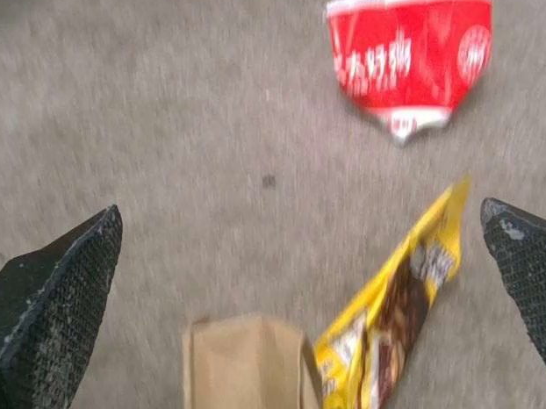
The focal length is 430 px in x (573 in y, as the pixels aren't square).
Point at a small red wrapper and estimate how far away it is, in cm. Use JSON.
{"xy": [412, 44], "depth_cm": 39.5}
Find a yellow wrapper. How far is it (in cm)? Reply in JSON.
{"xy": [362, 351], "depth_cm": 26.2}
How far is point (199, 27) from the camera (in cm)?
52.3
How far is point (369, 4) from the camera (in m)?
0.40
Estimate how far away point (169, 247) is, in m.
0.35
